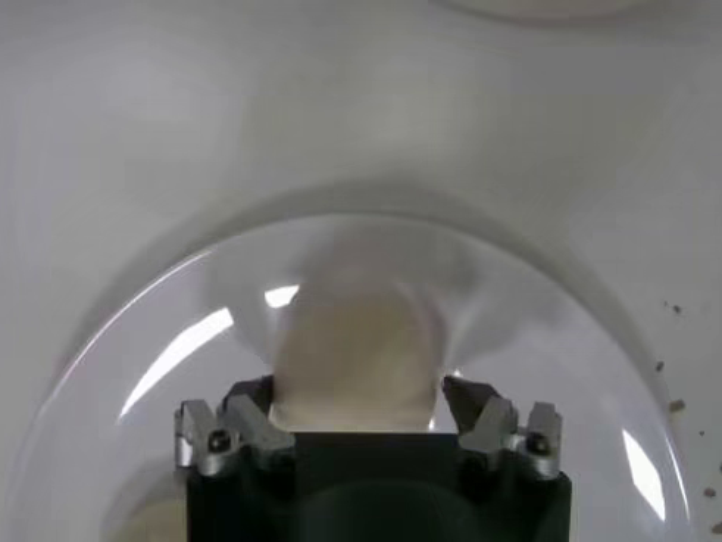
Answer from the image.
In the actual world, the plate at x=159, y=386 is how far from point x=8, y=106? Round it. Say it as you would aloud.
Answer:
seventeen centimetres
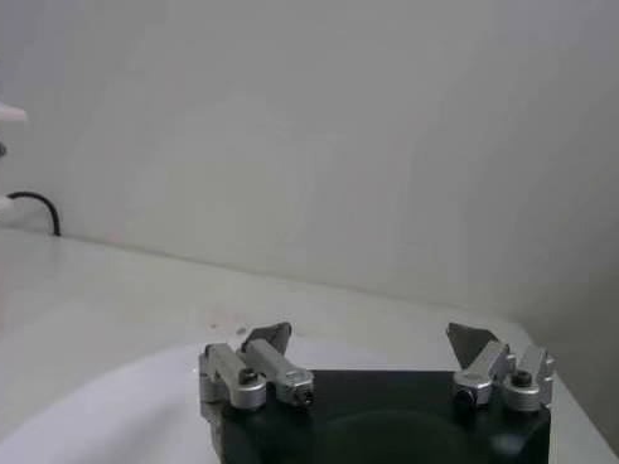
In the actual world, the bare white plate at x=95, y=405 is how far from point x=207, y=327? Round it. Say it as you would aloud.
Answer:
sixteen centimetres
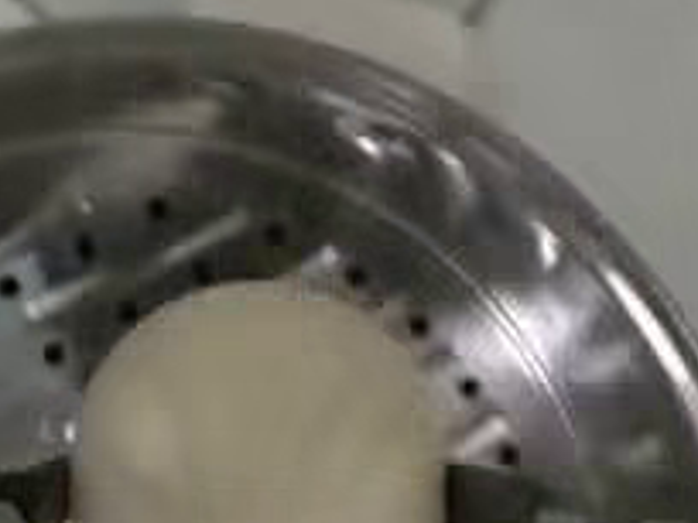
In the actual world, point x=692, y=104 is how far from the bun at x=258, y=446? Round it. Say it as you would aloud.
Answer:
forty-one centimetres
